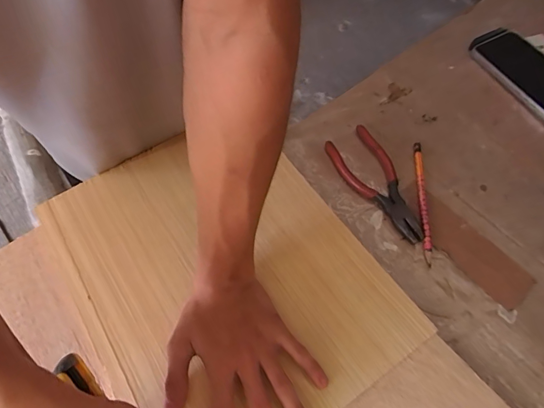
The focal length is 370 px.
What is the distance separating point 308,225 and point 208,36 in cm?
25.1

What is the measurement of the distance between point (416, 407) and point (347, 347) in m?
0.07

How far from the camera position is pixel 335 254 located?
395mm

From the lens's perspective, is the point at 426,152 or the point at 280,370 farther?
the point at 426,152

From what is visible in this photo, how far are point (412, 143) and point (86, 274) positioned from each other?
0.41 m

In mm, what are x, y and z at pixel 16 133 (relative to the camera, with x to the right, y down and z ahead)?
(-1050, -292, 1507)

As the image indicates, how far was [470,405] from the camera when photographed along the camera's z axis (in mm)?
323

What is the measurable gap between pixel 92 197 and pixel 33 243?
0.264 feet

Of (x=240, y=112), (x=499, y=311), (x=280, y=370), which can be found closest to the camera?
(x=240, y=112)

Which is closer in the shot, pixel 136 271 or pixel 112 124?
pixel 112 124

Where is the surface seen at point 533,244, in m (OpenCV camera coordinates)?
(0.275, 0.043, 0.386)

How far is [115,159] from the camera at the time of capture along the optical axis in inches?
16.91

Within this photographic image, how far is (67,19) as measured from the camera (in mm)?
196

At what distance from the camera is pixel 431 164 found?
45.2 cm

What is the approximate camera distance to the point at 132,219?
0.42m

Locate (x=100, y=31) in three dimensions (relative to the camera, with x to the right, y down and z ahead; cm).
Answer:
(-9.9, -9.9, 21.2)

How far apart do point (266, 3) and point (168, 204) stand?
0.952 ft

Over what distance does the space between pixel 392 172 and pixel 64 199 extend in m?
0.39

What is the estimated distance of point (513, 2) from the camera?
23.07 inches

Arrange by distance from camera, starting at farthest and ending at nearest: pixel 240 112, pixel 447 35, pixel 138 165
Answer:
pixel 447 35 > pixel 138 165 > pixel 240 112

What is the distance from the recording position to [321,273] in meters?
0.39

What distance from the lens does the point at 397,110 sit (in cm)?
49.2

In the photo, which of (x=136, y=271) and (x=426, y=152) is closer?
(x=136, y=271)
